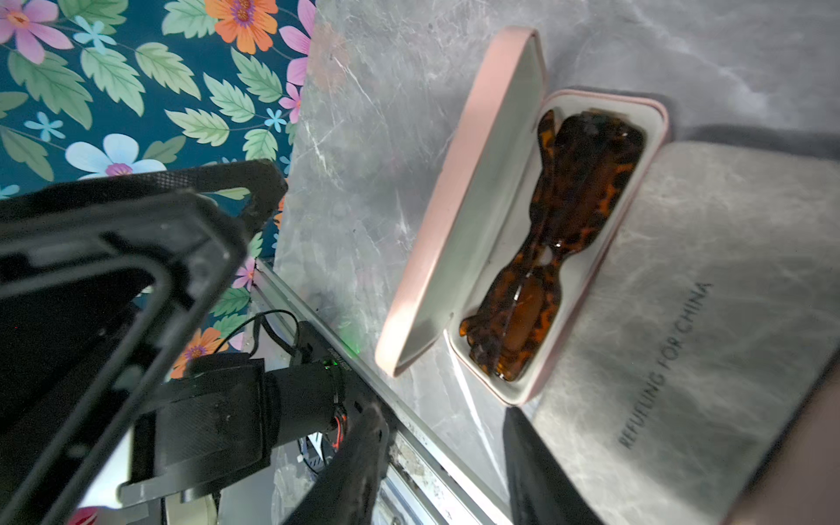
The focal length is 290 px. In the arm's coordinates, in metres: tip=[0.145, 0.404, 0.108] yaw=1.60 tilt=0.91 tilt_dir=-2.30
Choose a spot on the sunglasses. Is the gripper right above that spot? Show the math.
Sunglasses: pixel (568, 237)
Going straight down, the gripper lands at: (540, 373)
Offset right in the picture ≈ 0.016 m
Offset up in the picture ≈ 0.067 m
Picture right, in the arm's axes = (cos(yaw), sin(yaw)) = (cos(1.60), sin(1.60)) = (-0.029, 1.000)
Picture up, in the arm's axes = (-sin(yaw), cos(yaw)) = (-1.000, -0.029)
Move = offset right * picture right + offset up * picture up = 0.016 * (-0.029, 1.000) + 0.067 * (-1.000, -0.029) = (-0.067, 0.014) m
New position = tip + move = (0.145, 0.404) + (-0.067, 0.014) = (0.078, 0.418) m
Length of the move = sqrt((-0.067)^2 + 0.014^2) = 0.068 m
Lined up (within 0.02 m)? 0.068 >= 0.02, so no
